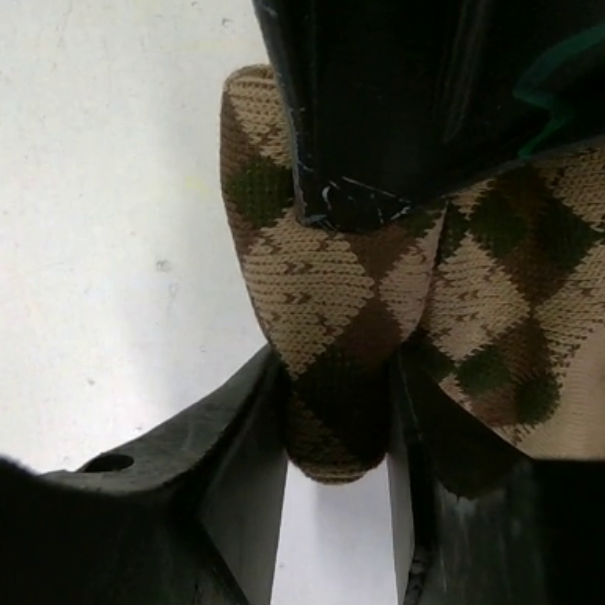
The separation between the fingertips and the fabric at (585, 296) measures 5.7cm.
